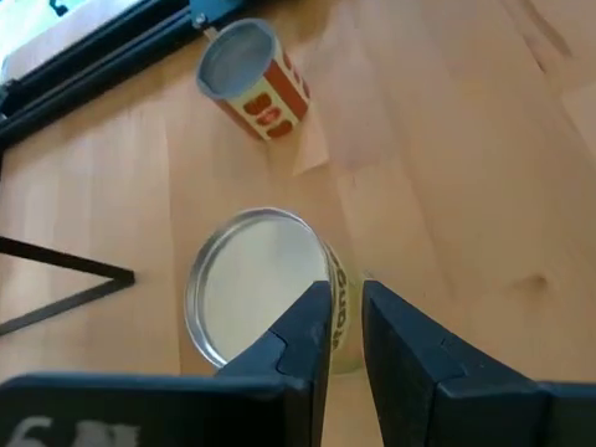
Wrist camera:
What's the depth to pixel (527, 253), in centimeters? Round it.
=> 21 cm
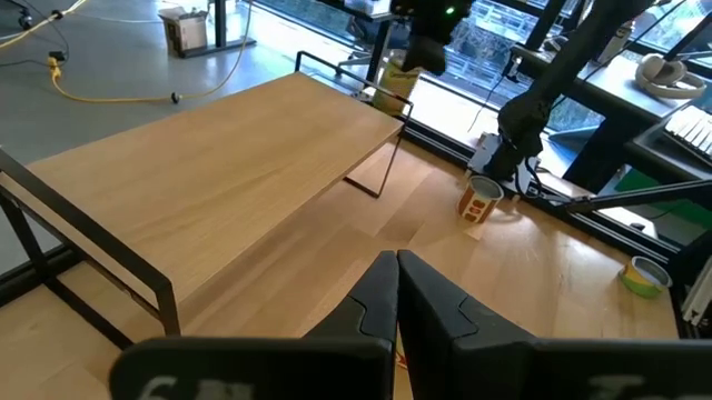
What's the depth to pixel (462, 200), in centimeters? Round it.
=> 64 cm
